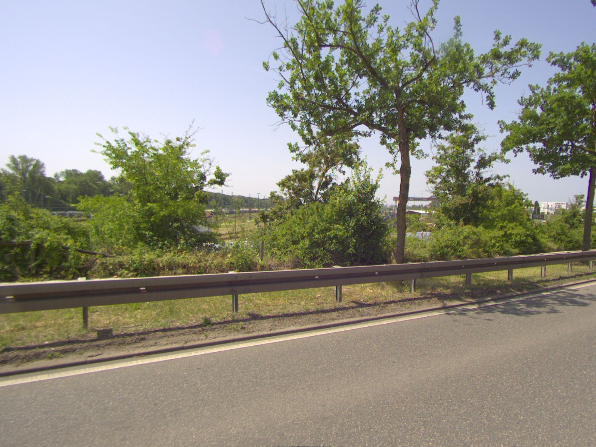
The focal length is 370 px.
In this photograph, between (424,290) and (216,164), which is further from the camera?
(216,164)

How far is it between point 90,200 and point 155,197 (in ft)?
5.48

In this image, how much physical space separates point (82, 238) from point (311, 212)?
6.68 meters

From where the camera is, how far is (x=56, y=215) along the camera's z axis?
8.56 meters

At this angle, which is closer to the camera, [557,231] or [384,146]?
[384,146]

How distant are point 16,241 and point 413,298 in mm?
7871

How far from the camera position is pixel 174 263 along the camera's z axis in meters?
8.95

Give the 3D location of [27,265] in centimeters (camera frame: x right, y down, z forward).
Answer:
(-544, 81, 746)

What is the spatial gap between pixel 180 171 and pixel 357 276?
6307 millimetres

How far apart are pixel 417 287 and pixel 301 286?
3.36m

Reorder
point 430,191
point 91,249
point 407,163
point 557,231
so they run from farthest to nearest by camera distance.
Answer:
1. point 557,231
2. point 430,191
3. point 91,249
4. point 407,163

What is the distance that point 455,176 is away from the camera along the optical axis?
20141 millimetres

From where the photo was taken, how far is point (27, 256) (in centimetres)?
743

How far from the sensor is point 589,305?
714 centimetres

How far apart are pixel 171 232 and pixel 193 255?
245cm

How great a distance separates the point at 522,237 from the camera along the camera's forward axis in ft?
60.6

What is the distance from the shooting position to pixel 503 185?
23.3 meters

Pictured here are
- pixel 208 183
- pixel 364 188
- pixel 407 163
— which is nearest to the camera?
pixel 407 163

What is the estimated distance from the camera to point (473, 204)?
20479 mm

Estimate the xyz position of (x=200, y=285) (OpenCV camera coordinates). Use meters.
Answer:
(-1.34, 0.81, 5.05)

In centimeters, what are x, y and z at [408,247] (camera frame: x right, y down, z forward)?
(399, 82, 1323)

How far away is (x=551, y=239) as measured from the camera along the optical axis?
21.0 meters

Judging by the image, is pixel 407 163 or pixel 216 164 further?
pixel 216 164
